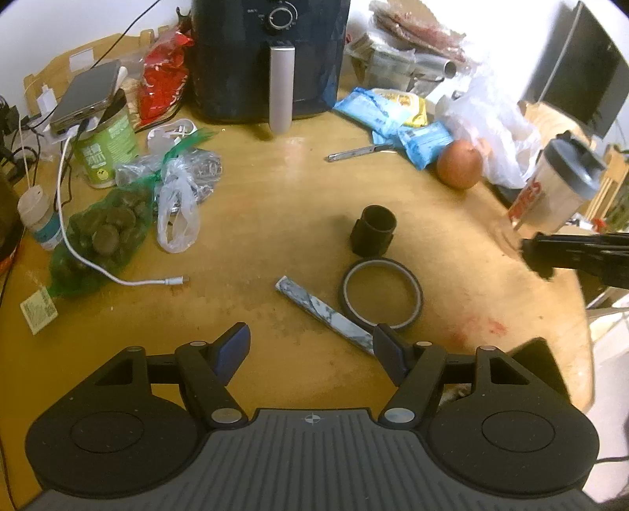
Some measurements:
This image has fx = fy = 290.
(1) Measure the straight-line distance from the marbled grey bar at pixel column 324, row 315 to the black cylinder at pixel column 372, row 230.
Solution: 3.8in
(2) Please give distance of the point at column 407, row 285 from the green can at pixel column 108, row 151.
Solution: 16.3in
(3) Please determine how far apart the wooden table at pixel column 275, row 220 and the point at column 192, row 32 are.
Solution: 13.2in
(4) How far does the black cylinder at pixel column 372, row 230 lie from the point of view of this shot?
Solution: 11.4in
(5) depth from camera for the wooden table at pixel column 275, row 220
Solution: 13.3in
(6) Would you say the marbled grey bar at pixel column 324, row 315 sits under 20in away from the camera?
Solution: Yes
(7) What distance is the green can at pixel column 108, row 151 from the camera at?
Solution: 11.8in
